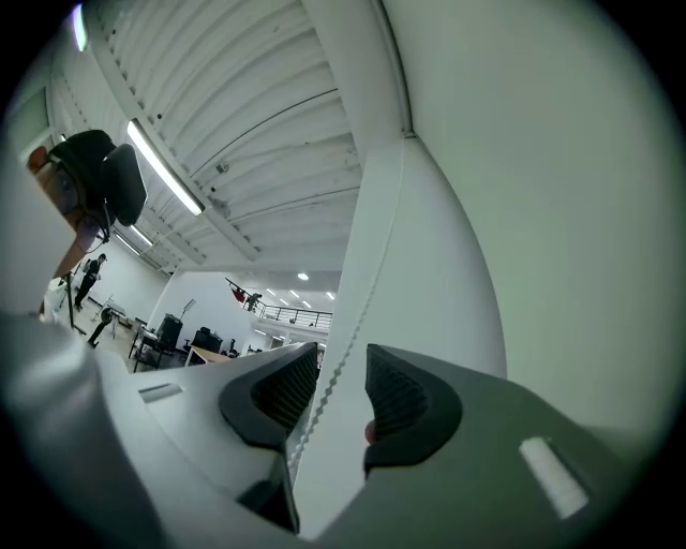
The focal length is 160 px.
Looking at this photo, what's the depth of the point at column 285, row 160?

The point at column 285, row 160 sits about 1096 millimetres away.

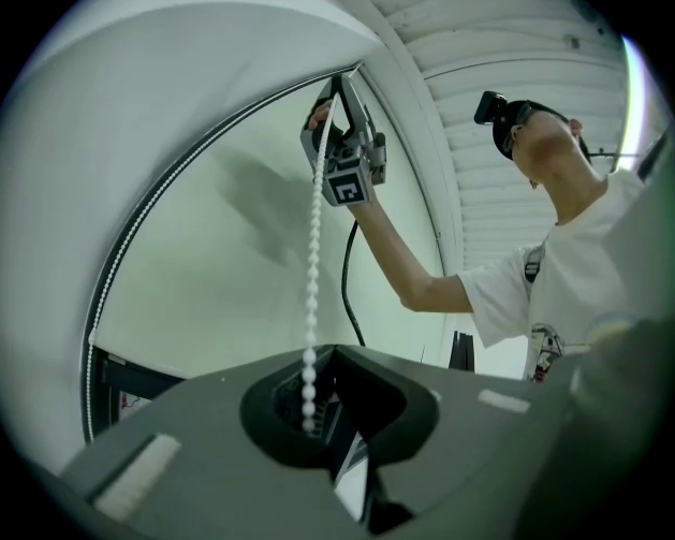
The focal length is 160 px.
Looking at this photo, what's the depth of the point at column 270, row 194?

The point at column 270, row 194 sits about 261 millimetres away.

